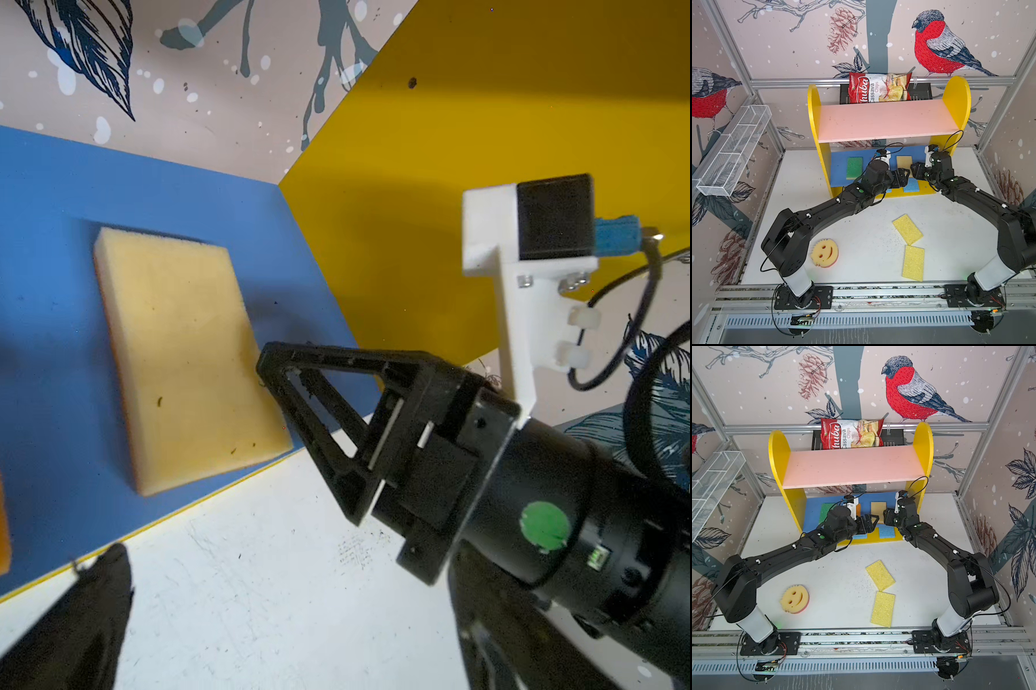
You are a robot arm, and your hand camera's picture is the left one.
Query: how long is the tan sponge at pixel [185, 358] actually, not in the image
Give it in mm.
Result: about 116 millimetres
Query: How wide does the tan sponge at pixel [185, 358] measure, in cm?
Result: about 7.0 centimetres
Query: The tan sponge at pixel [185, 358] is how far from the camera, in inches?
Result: about 7.1 inches
